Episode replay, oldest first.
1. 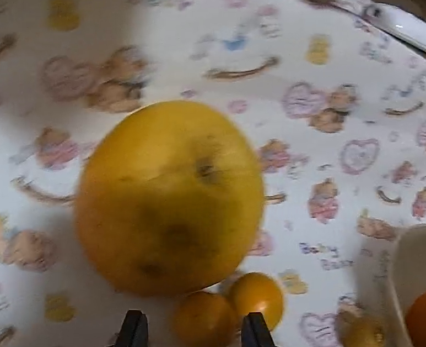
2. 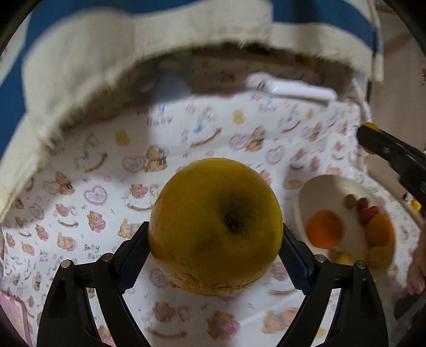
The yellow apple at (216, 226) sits 7.3 cm from the camera.
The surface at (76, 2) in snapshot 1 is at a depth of 12.8 cm.
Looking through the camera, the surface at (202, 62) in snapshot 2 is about 25.3 cm away.
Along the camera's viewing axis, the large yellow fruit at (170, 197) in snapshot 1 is 11.8 cm out.
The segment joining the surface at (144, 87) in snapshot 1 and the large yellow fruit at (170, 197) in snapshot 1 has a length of 7.4 cm.
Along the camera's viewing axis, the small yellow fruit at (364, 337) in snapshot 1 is 14.9 cm out.
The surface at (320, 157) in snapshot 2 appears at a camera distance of 30.2 cm.
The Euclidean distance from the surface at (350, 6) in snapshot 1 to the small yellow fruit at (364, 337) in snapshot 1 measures 25.5 cm.
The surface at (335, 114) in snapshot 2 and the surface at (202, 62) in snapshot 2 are 29.5 cm apart.
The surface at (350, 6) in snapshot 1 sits 25.3 cm from the camera.
